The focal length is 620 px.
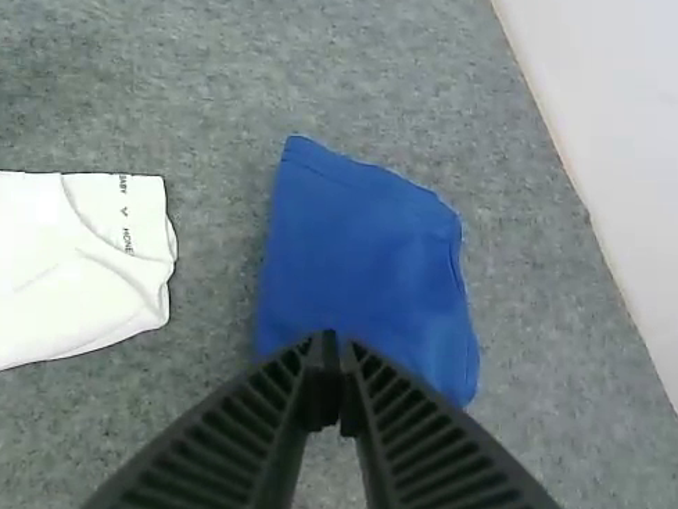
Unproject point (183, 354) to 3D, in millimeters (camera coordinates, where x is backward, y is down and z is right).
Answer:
(-363, 57, -88)

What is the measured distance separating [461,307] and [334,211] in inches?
4.14

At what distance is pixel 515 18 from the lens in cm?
60.0

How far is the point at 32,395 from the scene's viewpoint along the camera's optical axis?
1.073 feet

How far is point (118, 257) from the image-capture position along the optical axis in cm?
36.8

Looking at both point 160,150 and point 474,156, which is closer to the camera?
point 160,150

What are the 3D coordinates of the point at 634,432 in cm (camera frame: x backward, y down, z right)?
(-46.4, 13.5, 22.4)

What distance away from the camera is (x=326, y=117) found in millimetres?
475

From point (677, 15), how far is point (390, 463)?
48.3 centimetres

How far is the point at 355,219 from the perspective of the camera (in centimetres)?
41.8

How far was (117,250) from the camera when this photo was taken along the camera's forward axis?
36.9 centimetres

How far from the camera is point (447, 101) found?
53.2cm

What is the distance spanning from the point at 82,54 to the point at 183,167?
0.321 ft

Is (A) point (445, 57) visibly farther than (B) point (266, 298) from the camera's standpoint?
Yes

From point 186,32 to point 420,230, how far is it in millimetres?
220

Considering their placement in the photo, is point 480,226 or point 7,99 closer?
point 7,99

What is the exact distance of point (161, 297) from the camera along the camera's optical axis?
14.56 inches

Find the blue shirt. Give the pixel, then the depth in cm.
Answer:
[362,260], 41.1 cm
